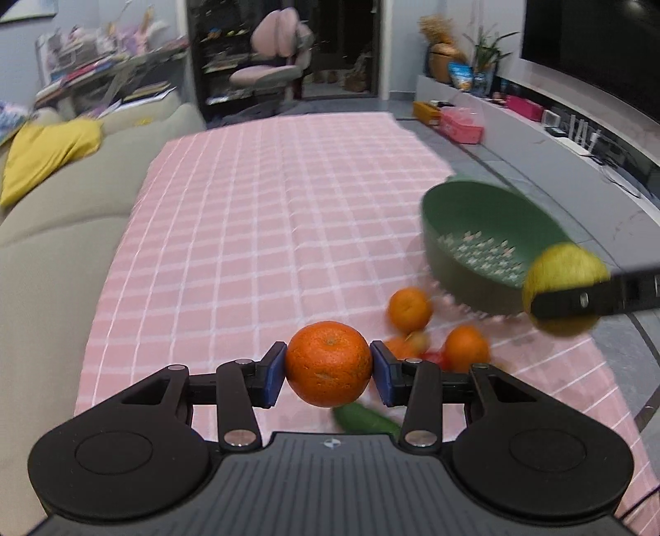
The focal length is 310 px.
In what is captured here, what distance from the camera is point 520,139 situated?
142.4cm

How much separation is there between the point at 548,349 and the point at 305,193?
16.85 inches

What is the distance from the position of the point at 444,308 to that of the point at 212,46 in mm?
2634

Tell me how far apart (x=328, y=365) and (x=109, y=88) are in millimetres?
1901

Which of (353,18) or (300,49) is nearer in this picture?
(300,49)

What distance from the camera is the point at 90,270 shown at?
1.272 feet

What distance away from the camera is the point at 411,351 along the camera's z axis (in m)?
0.262

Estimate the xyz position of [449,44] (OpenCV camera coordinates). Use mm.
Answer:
(934, -1880, 1818)

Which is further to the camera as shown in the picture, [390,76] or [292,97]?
[390,76]

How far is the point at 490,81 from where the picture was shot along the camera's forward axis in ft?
5.554

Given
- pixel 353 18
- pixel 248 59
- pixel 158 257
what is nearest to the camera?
pixel 158 257

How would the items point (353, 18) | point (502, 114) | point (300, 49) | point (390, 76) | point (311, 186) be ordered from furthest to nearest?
point (353, 18)
point (390, 76)
point (300, 49)
point (502, 114)
point (311, 186)

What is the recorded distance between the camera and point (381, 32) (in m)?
2.147

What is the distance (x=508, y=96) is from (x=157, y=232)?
7.150ft

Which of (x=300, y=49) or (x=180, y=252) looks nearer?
(x=180, y=252)

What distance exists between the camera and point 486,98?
5.585 feet

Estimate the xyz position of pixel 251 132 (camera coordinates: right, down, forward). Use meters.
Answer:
(-0.219, -0.390, 0.740)

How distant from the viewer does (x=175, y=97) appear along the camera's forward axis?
1.148 m

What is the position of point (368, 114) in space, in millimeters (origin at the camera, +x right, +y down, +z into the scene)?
(106, -506, 854)

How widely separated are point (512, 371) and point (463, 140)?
191.3 cm

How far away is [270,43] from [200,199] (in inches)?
75.55

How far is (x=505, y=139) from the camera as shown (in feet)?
5.097

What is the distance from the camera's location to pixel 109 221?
50.0cm
